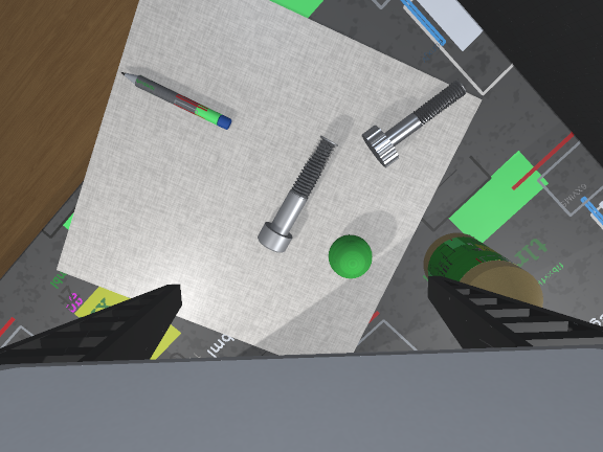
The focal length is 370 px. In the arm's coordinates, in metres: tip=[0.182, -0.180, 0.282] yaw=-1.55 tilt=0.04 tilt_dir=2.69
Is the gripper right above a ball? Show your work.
Ball: pixel (350, 256)
Spot straight below the gripper: (306, 188)
Error right in the image ≈ 0.039 m
Error up in the image ≈ -0.062 m
Image right, in the arm's axes = (cos(yaw), sin(yaw)) = (cos(-1.55), sin(-1.55)) = (0.021, -1.000)
Image up, in the arm's axes = (-sin(yaw), cos(yaw)) = (1.000, 0.021)
Move = error right × image right + error up × image up = 0.039 × (0.021, -1.000) + (-0.062) × (1.000, 0.021) = (-0.061, -0.040) m
Target = tip + move = (0.182, -0.180) + (-0.061, -0.040) = (0.121, -0.220) m
Distance to move = √((-0.061)² + (-0.040)²) = 0.073 m
Lined up (within 0.02 m)? 0.073 ≥ 0.02, so no
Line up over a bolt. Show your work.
Bolt: pixel (295, 200)
Spot straight below the gripper: (306, 188)
Error right in the image ≈ -0.010 m
Error up in the image ≈ -0.011 m
Image right, in the arm's axes = (cos(yaw), sin(yaw)) = (cos(-1.55), sin(-1.55)) = (0.021, -1.000)
Image up, in the arm's axes = (-sin(yaw), cos(yaw)) = (1.000, 0.021)
Move = error right × image right + error up × image up = -0.010 × (0.021, -1.000) + (-0.011) × (1.000, 0.021) = (-0.011, 0.010) m
Target = tip + move = (0.182, -0.180) + (-0.011, 0.010) = (0.171, -0.170) m
Distance to move = √((-0.011)² + 0.010²) = 0.015 m
Lined up already (within 0.02 m)? 0.015 < 0.02, so yes
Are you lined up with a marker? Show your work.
Marker: pixel (179, 100)
Spot straight below the gripper: (306, 188)
Error right in the image ≈ -0.115 m
Error up in the image ≈ 0.082 m
Image right, in the arm's axes = (cos(yaw), sin(yaw)) = (cos(-1.55), sin(-1.55)) = (0.021, -1.000)
Image up, in the arm's axes = (-sin(yaw), cos(yaw)) = (1.000, 0.021)
Move = error right × image right + error up × image up = -0.115 × (0.021, -1.000) + 0.082 × (1.000, 0.021) = (0.080, 0.117) m
Target = tip + move = (0.182, -0.180) + (0.080, 0.117) = (0.262, -0.063) m
Distance to move = √(0.080² + 0.117²) = 0.142 m
Lined up (within 0.02 m)? 0.142 ≥ 0.02, so no
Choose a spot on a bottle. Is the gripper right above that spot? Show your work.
Bottle: pixel (481, 268)
Spot straight below the gripper: (306, 188)
Error right in the image ≈ 0.138 m
Error up in the image ≈ -0.057 m
Image right, in the arm's axes = (cos(yaw), sin(yaw)) = (cos(-1.55), sin(-1.55)) = (0.021, -1.000)
Image up, in the arm's axes = (-sin(yaw), cos(yaw)) = (1.000, 0.021)
Move = error right × image right + error up × image up = 0.138 × (0.021, -1.000) + (-0.057) × (1.000, 0.021) = (-0.054, -0.139) m
Target = tip + move = (0.182, -0.180) + (-0.054, -0.139) = (0.128, -0.319) m
Distance to move = √((-0.054)² + (-0.139)²) = 0.149 m
Lined up (within 0.02 m)? 0.149 ≥ 0.02, so no
